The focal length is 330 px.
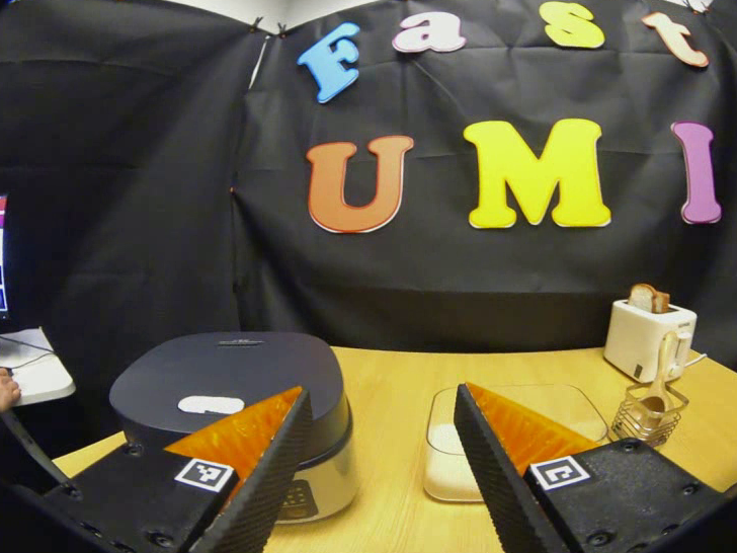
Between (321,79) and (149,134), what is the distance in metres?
0.572

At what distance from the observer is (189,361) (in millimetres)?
273

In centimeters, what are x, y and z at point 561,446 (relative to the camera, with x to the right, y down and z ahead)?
(6.3, 6.6, 8.0)

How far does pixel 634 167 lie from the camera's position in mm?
503

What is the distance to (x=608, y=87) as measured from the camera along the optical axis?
48.8cm

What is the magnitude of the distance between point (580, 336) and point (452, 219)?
0.456m

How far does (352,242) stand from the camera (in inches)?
31.83

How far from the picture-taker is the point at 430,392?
54.4 cm

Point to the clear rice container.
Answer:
(453, 454)

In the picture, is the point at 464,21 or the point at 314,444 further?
the point at 464,21

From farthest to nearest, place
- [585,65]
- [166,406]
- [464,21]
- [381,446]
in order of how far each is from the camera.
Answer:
[464,21]
[585,65]
[381,446]
[166,406]

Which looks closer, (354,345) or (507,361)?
(507,361)

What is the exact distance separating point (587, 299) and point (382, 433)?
0.546 metres

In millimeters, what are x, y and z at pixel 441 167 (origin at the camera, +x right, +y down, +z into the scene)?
(171, -289, 705)

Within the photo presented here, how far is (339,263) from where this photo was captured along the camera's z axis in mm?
818

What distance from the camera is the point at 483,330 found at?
2.370ft

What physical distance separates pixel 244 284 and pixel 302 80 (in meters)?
0.779

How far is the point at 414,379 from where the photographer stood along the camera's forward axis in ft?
2.011
